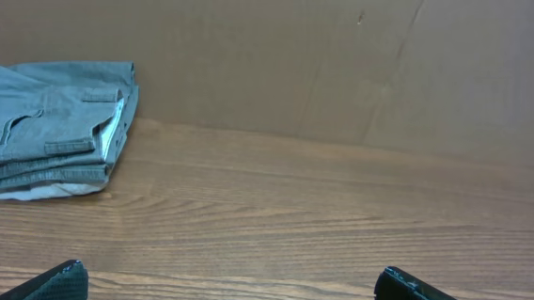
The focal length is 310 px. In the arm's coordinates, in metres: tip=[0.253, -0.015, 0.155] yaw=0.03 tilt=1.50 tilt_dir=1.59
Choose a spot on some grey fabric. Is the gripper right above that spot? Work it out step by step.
Grey fabric: pixel (23, 114)
Where the gripper would land: below the picture
Gap right in the picture ≈ -0.253 m
Gap up in the picture ≈ 0.299 m
Picture right, in the arm's axes = (cos(yaw), sin(yaw)) = (cos(0.03), sin(0.03)) = (1.000, 0.030)
Picture up, in the arm's axes = (-sin(yaw), cos(yaw)) = (-0.030, 1.000)
Move = gap right × picture right + gap up × picture up = -0.253 × (1.000, 0.030) + 0.299 × (-0.030, 1.000) = (-0.262, 0.291) m
New position = tip + move = (0.253, -0.015) + (-0.262, 0.291) = (-0.009, 0.276) m
Length of the move = √((-0.262)² + 0.291²) = 0.392 m
Lined up (within 0.02 m)? 0.392 ≥ 0.02, so no
